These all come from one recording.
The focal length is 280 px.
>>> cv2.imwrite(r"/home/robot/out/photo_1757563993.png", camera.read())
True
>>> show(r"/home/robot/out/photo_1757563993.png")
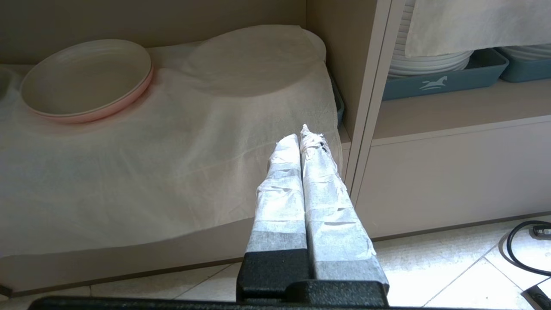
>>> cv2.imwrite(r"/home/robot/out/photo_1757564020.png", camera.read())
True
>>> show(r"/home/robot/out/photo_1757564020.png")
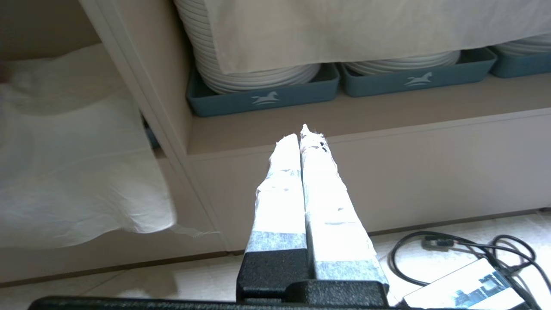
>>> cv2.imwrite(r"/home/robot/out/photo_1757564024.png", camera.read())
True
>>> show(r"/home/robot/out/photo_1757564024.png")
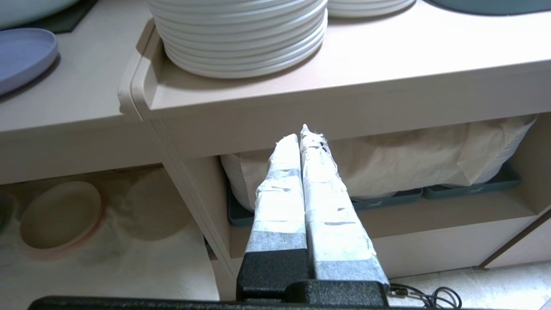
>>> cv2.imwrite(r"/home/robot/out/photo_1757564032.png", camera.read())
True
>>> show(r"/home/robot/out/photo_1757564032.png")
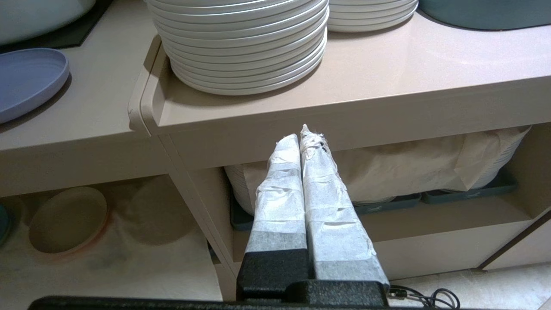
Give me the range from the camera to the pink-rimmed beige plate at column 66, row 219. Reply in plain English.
Close to 74.0 centimetres.

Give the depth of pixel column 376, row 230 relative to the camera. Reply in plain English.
Roughly 72.5 centimetres from the viewpoint.

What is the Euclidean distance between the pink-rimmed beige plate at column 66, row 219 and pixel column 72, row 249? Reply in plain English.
It comes to 11.7 centimetres.

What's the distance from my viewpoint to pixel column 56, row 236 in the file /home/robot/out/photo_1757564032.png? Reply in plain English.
Depth: 71.1 centimetres.

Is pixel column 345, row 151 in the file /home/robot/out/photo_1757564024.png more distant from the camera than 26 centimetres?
Yes

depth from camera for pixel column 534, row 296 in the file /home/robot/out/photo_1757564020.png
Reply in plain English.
I'd estimate 56.9 centimetres.

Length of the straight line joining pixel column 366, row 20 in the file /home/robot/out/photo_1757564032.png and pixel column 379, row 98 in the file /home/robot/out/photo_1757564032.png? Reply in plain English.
I get 15.9 centimetres.

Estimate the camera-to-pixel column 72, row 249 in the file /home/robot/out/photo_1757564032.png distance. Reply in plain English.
Roughly 66.6 centimetres.

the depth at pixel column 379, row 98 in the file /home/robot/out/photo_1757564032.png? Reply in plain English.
Roughly 34.5 centimetres.

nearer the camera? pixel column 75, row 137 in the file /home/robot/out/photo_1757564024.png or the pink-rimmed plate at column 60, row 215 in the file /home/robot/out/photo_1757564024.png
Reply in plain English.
That would be pixel column 75, row 137 in the file /home/robot/out/photo_1757564024.png.

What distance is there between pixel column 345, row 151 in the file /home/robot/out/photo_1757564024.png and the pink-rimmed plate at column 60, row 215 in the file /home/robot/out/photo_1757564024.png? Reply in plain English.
approx 75.0 centimetres

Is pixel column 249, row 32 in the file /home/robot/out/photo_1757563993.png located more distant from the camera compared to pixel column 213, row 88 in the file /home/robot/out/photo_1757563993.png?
Yes

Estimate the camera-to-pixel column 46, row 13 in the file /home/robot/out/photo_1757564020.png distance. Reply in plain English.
Roughly 54.3 centimetres.

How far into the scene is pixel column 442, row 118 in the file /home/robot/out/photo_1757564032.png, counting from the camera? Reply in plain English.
That's 39.3 centimetres.

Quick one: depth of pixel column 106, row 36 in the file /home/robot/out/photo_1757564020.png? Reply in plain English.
Maybe 28.0 centimetres.

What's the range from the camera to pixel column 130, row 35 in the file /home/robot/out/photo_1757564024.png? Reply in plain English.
Pixel column 130, row 35 in the file /home/robot/out/photo_1757564024.png sits about 45.8 centimetres away.

